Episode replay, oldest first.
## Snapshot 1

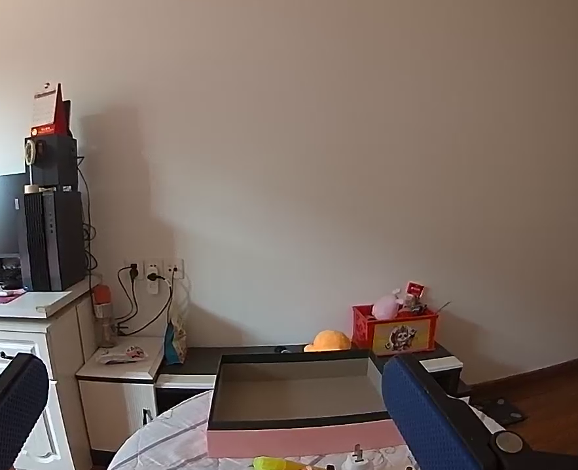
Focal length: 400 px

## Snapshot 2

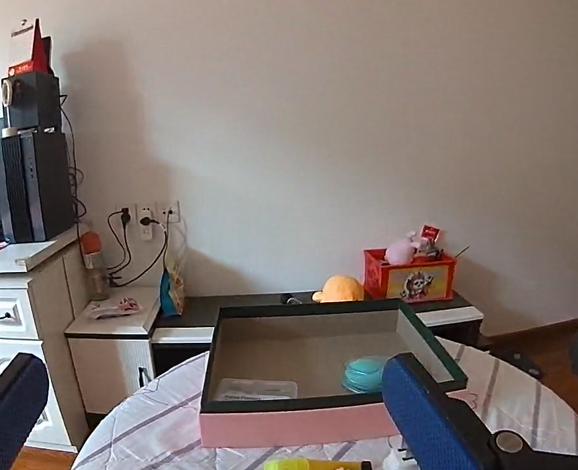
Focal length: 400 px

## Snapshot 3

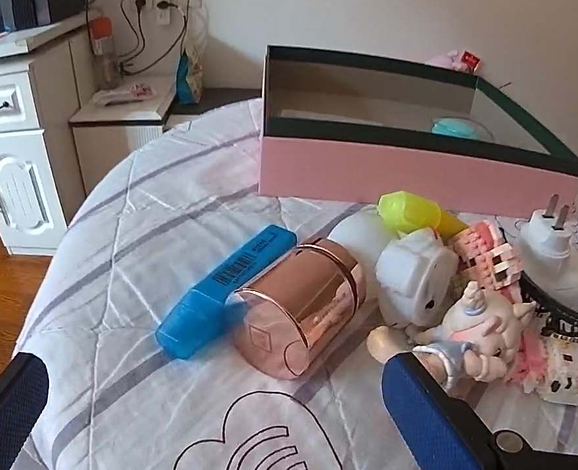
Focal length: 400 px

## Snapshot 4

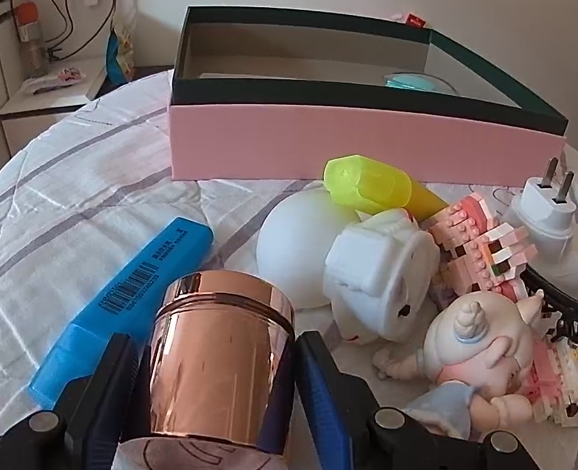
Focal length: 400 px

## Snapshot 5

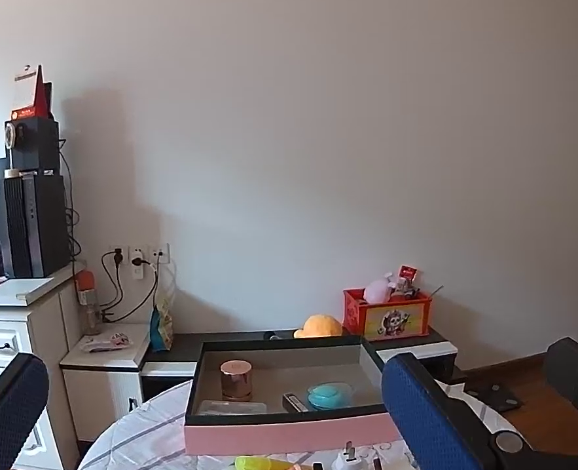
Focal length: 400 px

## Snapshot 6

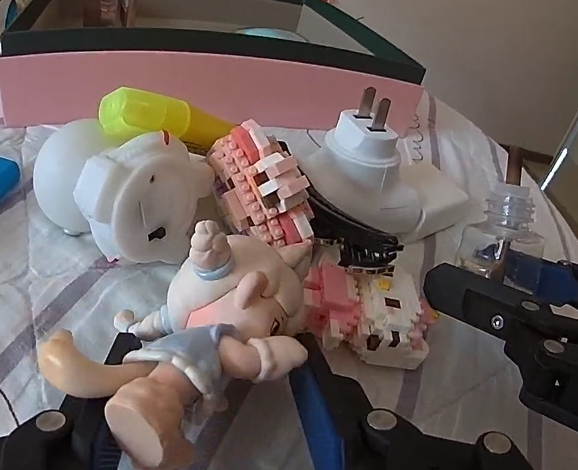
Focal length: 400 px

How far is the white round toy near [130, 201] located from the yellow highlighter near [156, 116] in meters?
0.04
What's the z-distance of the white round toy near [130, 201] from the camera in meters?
0.12
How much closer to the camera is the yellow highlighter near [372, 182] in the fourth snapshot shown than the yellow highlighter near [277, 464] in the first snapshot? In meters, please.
0.26
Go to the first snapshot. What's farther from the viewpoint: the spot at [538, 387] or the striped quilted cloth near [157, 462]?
spot at [538, 387]
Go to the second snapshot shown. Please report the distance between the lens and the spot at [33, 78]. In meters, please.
1.09
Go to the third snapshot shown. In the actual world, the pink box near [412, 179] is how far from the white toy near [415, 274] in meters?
0.13
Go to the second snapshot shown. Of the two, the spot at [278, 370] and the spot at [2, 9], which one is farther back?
spot at [2, 9]
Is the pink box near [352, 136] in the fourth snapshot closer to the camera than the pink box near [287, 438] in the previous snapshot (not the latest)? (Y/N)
Y
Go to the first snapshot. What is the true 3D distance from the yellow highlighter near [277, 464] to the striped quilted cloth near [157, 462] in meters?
0.17
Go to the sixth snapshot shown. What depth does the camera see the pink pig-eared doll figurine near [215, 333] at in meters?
0.09
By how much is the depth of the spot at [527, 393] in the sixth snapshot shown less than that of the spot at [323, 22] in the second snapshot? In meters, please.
1.37
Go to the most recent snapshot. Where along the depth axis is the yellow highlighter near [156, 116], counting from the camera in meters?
0.14
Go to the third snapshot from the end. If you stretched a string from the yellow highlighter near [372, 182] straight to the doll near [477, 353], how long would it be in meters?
0.07
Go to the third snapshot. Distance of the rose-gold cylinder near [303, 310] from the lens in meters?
0.16
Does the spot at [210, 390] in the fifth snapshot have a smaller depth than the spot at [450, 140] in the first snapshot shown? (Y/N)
Y
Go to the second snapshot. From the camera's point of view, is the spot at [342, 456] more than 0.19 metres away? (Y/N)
Y
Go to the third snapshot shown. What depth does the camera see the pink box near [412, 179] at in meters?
0.29
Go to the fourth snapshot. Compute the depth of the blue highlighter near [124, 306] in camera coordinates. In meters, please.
0.13
